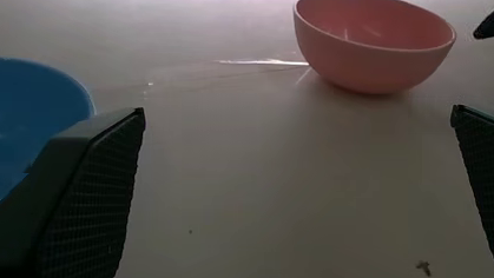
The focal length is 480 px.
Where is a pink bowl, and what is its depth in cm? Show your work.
Pixel: (381, 54)
Edges: (295, 29), (444, 59)
Size in pixels = √((444 − 295)² + (59 − 29)²) = 152 px
Actual size ≈ 11.0 cm
Distance = focal length × actual size ÷ size in pixels = 480 × 11.0 ÷ 152 = 34.7 cm
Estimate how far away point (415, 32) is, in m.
0.407
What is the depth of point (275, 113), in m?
0.329
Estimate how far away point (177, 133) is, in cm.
29.6
